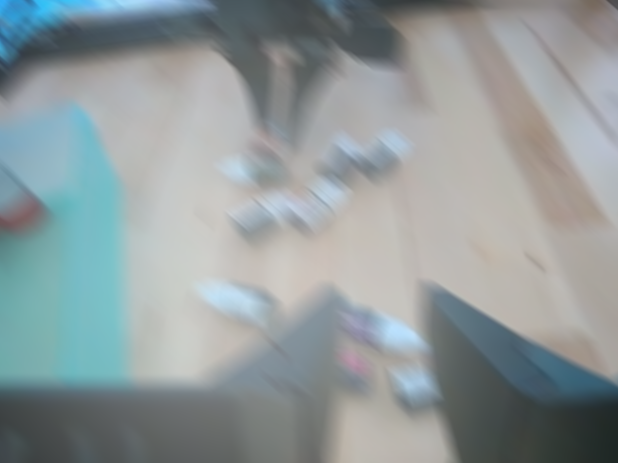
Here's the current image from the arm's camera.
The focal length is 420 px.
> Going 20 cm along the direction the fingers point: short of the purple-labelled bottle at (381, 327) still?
No.
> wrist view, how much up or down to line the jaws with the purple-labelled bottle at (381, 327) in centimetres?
6.7 cm down.
